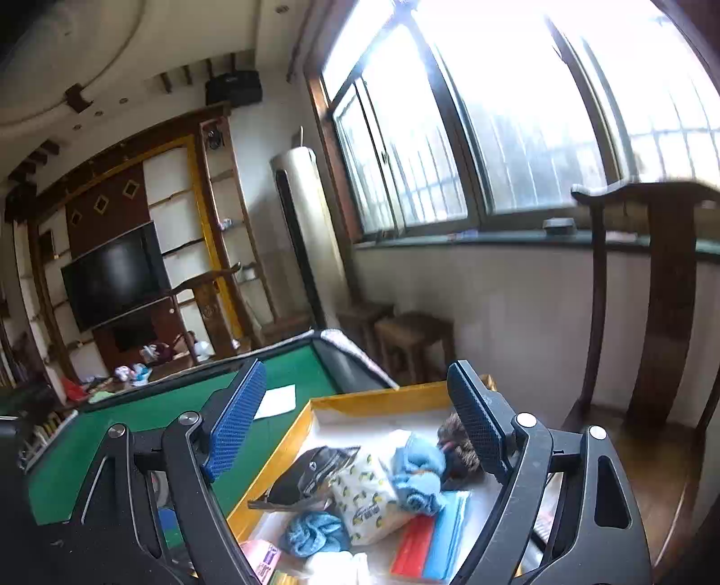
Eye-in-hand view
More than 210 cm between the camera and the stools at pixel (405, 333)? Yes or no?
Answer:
no
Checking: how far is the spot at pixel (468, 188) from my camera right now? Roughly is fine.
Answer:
102 cm
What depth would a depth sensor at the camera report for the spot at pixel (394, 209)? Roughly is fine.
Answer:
156 cm
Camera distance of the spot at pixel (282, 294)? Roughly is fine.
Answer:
234 cm
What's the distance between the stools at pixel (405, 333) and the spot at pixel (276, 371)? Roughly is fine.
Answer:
84 cm
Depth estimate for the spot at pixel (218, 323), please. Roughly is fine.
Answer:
127 cm
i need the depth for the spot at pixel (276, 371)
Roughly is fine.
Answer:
57 cm
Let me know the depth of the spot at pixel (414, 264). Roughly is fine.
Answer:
138 cm
